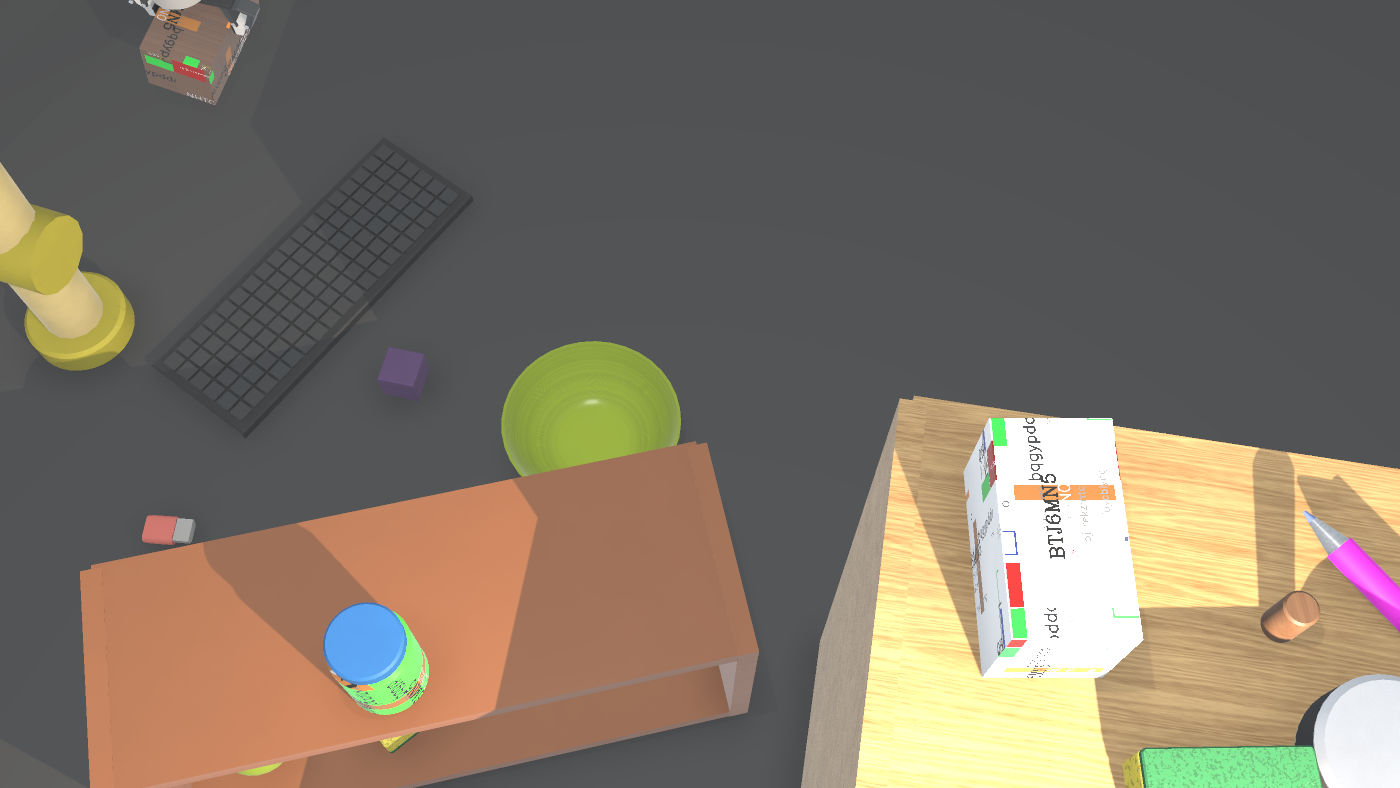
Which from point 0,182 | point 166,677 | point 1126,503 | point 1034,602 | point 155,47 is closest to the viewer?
point 1034,602

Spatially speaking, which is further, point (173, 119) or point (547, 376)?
point (173, 119)

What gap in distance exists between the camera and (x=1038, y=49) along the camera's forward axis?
1.685 metres

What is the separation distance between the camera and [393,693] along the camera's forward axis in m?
1.073

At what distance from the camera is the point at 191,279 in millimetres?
1540

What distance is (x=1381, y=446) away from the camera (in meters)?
1.474

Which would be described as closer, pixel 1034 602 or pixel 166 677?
pixel 1034 602

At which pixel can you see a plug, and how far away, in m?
[168, 530], 1.405 m

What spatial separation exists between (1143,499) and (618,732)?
0.633 meters

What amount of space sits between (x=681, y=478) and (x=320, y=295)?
1.717 ft

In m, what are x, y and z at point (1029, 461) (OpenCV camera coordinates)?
(0.178, 0.036, 0.772)

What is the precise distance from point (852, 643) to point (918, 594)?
145 mm

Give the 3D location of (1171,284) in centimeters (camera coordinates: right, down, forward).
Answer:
(51.1, -11.9, 155.2)

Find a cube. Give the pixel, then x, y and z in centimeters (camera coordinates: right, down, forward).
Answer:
(403,373), at (-30.1, -2.1, 145.3)

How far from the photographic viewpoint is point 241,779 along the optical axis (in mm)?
1300

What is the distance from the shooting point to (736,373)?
1500mm

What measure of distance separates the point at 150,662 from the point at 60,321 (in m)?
0.460

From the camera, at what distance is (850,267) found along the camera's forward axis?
1556 mm

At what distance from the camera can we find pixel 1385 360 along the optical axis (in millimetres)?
1516
